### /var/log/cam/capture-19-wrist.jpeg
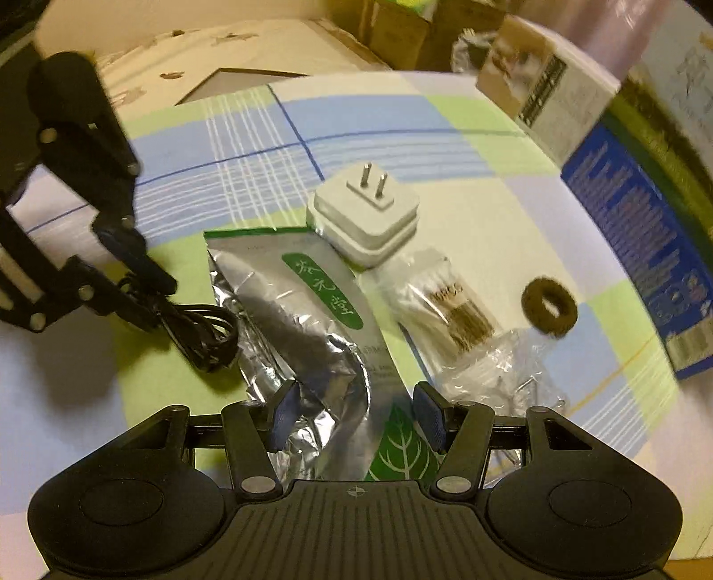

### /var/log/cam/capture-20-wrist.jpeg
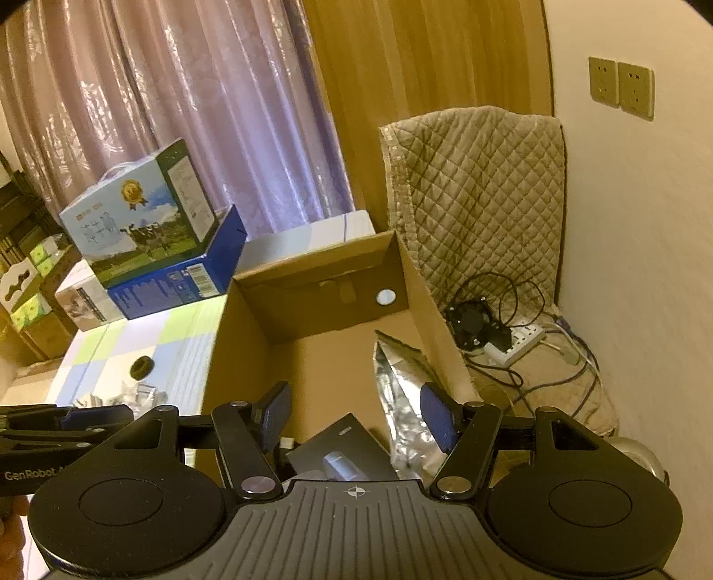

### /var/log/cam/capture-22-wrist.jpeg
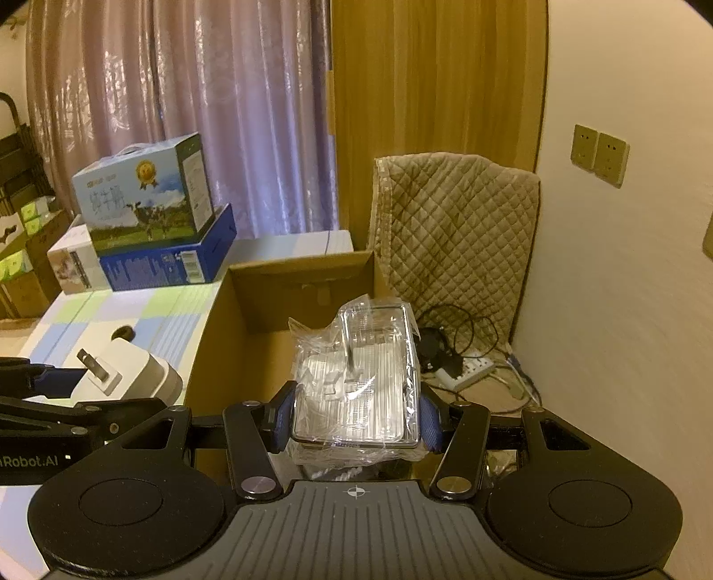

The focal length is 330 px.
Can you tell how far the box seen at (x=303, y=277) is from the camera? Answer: Approximately 46.7 cm.
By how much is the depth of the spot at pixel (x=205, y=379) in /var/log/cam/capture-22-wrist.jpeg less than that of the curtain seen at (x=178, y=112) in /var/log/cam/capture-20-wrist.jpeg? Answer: 87.2 cm.
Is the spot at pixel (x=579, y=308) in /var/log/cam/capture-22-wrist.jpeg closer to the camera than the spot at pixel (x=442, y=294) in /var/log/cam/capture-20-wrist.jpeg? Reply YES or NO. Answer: YES.
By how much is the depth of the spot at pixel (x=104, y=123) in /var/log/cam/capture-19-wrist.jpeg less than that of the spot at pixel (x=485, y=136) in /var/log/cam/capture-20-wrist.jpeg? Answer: 47.3 cm.
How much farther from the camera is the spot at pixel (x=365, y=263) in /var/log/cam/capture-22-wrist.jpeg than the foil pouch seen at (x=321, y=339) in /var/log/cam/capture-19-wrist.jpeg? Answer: 33.1 cm.
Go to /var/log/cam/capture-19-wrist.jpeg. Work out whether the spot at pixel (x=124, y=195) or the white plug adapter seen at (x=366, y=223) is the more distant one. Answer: The white plug adapter seen at (x=366, y=223).
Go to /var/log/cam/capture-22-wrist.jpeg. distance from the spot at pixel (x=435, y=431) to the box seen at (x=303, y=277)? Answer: Approximately 39.0 cm.
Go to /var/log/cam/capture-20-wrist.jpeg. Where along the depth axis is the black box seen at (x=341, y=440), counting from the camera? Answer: Approximately 29.6 cm.
